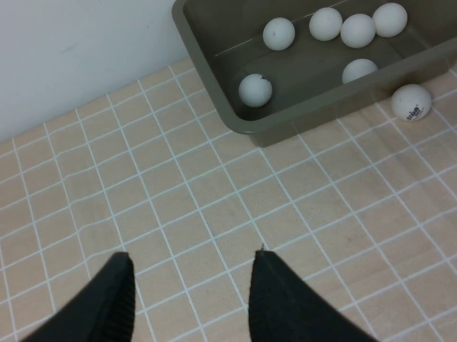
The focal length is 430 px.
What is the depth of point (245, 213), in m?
0.479
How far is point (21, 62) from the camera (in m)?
0.527
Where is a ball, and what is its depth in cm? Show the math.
Location: (277, 34)
Opposite edges: (263, 34), (294, 34)
Size in pixels = 294 − 263 = 31 px
Physical size ≈ 3.9 cm
Depth = focal length × physical size / size in pixels = 430 × 3.9 / 31 = 54.1 cm
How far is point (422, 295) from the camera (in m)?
0.404
